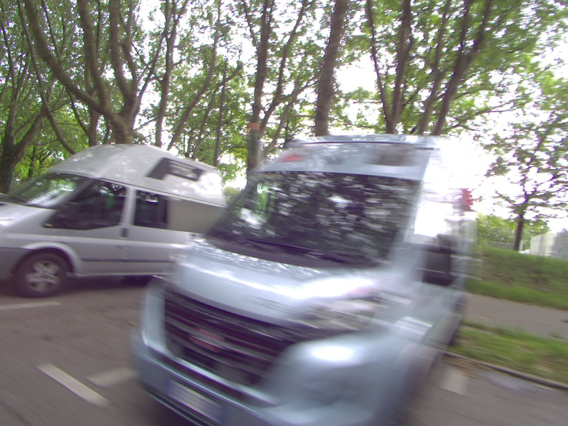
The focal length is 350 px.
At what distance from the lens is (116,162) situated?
20.0 ft

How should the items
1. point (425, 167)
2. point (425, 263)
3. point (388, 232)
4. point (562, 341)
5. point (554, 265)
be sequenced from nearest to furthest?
1. point (425, 263)
2. point (425, 167)
3. point (388, 232)
4. point (562, 341)
5. point (554, 265)

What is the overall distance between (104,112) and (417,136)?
9.73 metres

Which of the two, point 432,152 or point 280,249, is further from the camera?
point 432,152

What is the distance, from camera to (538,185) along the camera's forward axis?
23927mm

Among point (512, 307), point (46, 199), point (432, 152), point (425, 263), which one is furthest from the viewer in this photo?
point (512, 307)

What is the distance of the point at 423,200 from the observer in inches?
104

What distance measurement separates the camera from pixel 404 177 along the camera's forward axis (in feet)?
9.47

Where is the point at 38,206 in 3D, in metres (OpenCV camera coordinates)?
(-3.68, -0.10, 5.26)

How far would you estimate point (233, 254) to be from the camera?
2516 millimetres

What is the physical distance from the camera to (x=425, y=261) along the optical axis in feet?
8.03

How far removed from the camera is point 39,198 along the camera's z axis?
5.46 metres

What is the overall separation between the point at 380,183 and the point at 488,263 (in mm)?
14868

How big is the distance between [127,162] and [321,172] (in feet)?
14.4

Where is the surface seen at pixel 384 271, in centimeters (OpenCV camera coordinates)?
(62, 35, 215)

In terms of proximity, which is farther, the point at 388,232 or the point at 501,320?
the point at 501,320

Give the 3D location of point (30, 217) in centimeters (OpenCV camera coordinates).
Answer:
(-361, 7, 498)

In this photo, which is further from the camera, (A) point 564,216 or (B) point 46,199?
(A) point 564,216

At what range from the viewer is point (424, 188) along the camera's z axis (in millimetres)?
2737

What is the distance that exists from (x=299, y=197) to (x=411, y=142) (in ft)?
5.60

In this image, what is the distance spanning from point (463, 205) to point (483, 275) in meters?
10.7

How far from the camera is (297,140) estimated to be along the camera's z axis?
4297 mm

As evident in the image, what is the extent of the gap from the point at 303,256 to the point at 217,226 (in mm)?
1006
